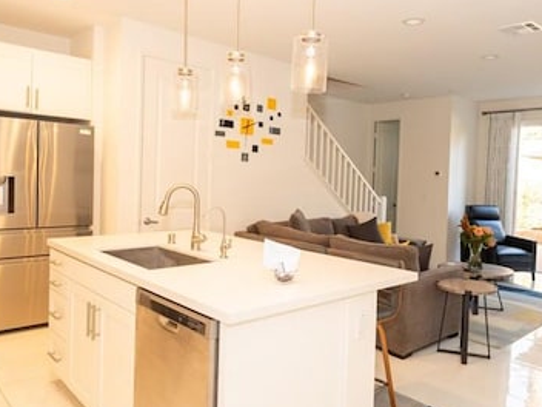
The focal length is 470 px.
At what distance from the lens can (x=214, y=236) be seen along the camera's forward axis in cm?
354

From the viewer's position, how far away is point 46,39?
15.7ft

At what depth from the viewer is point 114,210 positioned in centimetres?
433

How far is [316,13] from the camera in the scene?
12.3 ft

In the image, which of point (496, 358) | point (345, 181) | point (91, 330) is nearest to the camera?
point (91, 330)

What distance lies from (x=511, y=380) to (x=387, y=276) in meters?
1.86

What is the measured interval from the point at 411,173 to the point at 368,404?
233 inches

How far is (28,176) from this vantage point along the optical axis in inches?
158

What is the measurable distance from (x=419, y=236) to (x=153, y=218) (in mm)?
4666

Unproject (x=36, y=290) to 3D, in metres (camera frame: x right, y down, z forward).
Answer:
(-1.99, 0.74, 4.16)

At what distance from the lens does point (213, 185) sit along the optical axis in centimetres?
492

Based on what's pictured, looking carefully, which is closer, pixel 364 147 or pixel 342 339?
pixel 342 339

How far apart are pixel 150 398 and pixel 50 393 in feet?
4.45

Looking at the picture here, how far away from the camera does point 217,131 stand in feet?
16.1

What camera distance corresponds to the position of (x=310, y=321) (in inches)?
76.4

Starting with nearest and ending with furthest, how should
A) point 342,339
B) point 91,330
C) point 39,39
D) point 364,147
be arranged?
point 342,339 < point 91,330 < point 39,39 < point 364,147

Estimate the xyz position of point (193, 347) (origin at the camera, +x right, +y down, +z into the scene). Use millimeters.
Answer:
(-284, 534, 1780)

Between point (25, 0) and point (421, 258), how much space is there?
3.94 m

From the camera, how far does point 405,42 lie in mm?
4447

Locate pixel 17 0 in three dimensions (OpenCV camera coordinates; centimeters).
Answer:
(-201, -162, 384)

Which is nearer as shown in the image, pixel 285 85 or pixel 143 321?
pixel 143 321

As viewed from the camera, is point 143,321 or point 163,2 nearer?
point 143,321

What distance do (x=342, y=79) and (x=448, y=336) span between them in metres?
3.68
